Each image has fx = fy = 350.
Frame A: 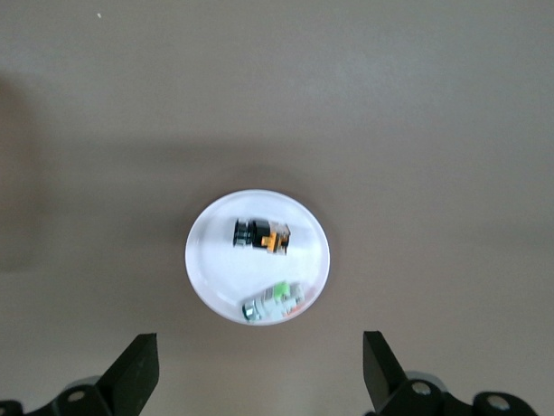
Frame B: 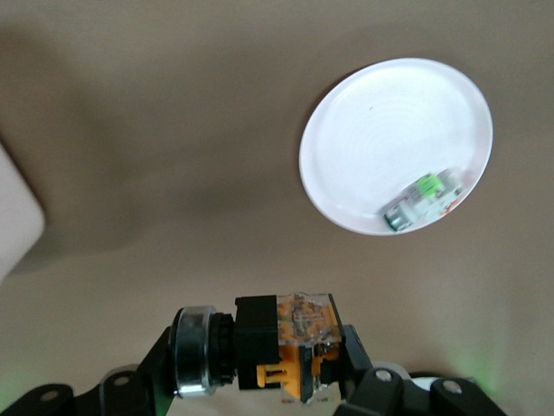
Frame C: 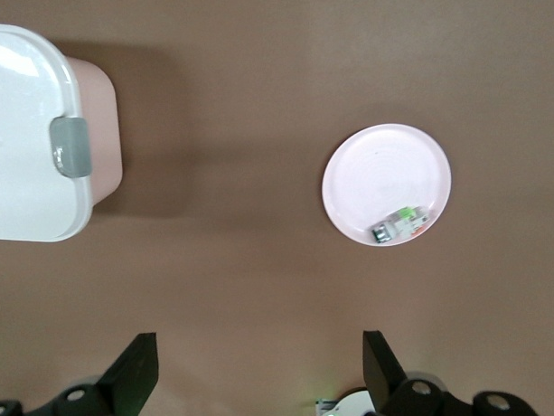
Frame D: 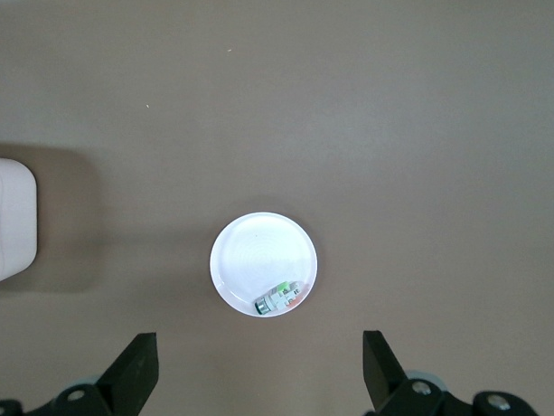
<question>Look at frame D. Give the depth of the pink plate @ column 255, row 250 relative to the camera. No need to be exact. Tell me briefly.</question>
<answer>Maybe 613 mm.</answer>
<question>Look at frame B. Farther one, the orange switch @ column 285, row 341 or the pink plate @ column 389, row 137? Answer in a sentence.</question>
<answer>The pink plate is the farther one.</answer>
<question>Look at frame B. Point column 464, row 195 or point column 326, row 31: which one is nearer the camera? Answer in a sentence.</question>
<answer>Pretty sure it's point column 326, row 31.</answer>
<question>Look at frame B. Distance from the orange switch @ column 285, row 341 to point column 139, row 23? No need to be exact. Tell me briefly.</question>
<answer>Looks like 307 mm.</answer>
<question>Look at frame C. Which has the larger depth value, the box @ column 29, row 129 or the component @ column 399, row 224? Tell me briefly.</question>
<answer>Looks like the component.</answer>
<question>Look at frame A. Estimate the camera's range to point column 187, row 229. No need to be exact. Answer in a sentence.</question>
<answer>That's 457 mm.</answer>
